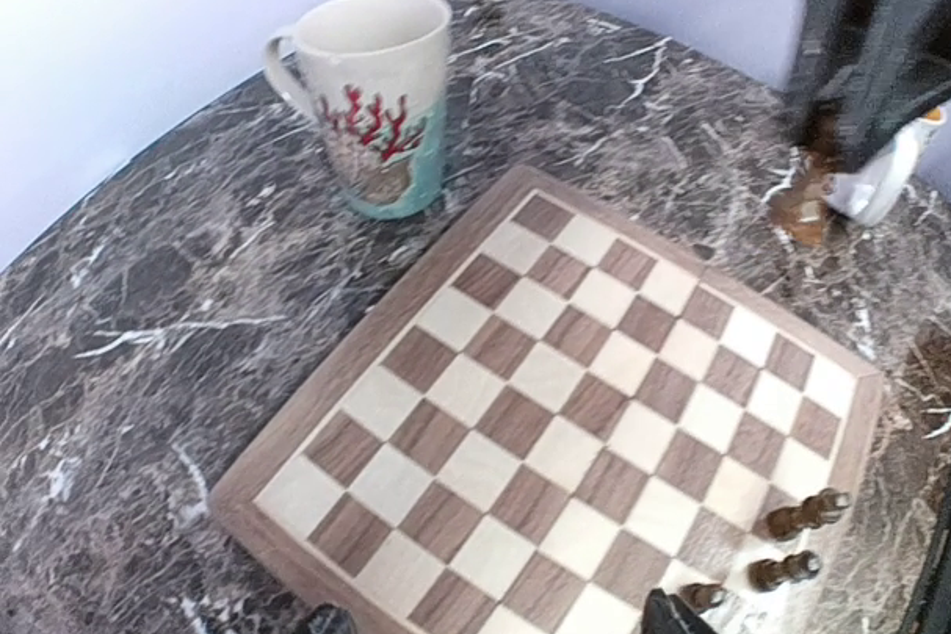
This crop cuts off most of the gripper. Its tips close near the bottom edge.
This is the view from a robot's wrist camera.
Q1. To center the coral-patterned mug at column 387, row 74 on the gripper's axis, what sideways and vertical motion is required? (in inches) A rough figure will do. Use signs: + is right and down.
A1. [-2, -4]

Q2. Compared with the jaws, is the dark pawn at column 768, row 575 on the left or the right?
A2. right

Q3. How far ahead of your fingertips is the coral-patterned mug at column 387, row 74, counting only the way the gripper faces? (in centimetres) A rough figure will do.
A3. 23

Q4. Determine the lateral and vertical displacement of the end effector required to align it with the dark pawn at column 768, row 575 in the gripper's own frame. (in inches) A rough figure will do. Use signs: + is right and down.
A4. [5, 4]

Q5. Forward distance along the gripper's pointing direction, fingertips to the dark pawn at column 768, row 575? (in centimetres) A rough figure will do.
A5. 9

